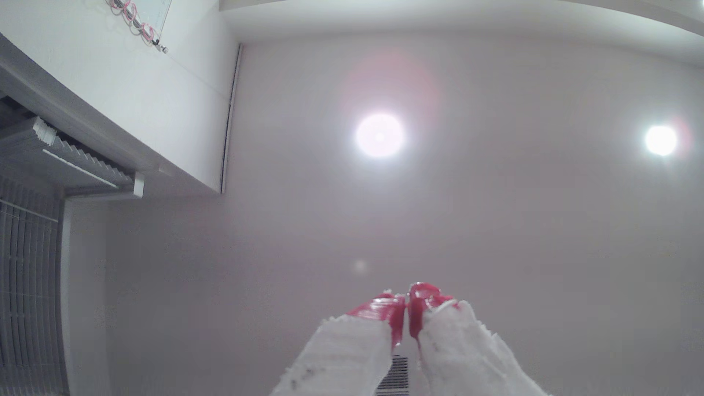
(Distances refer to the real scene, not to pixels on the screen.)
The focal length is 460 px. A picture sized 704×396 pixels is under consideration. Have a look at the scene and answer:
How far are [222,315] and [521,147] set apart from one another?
67.7 cm

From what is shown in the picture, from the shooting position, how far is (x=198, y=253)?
0.873 meters

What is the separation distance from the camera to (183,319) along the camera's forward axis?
2.783ft

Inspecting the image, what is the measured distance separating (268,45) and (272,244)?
1.482ft

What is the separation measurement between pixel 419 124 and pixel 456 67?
0.153 meters

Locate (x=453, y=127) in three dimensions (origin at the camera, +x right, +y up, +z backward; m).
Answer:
(0.161, 0.155, -0.859)

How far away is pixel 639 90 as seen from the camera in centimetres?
82.8

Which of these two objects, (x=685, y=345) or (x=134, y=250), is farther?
(x=134, y=250)

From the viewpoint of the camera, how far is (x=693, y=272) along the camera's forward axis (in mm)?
733

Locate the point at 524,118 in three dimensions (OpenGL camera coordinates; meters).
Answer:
(0.308, 0.177, -0.845)

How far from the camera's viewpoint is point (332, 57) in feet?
3.026

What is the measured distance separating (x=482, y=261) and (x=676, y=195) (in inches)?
19.21

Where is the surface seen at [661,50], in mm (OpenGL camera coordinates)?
(713, 384, -807)

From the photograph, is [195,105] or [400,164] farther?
[400,164]

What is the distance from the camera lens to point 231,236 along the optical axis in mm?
872

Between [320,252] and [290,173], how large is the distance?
168 mm

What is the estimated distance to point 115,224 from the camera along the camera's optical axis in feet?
3.009

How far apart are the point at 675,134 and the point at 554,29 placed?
0.377 metres

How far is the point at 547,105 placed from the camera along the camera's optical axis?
845 millimetres

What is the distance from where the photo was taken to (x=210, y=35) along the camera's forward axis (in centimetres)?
75.0
